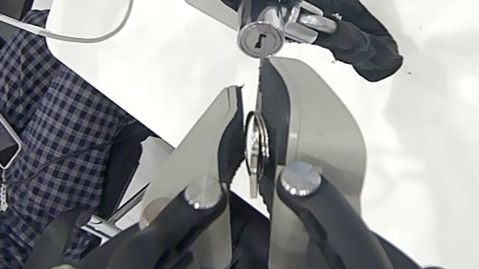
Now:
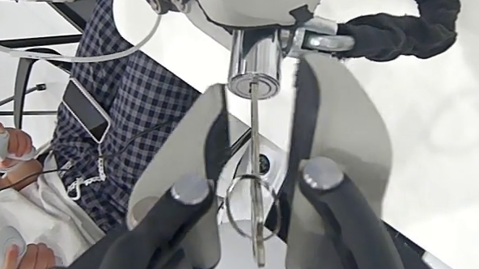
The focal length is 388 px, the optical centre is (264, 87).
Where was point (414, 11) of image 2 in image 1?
hidden
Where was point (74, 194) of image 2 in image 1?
out of view
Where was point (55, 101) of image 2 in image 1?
out of view
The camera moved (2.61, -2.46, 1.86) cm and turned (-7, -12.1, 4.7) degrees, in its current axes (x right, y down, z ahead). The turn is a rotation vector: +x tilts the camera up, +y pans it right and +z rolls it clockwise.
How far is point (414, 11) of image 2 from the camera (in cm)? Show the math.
Match in image 1: hidden, so can't triangulate
Depth ≈ 37.4 cm
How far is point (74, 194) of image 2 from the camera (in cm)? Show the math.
Match in image 1: out of view, so can't triangulate
Depth ≈ 81.7 cm
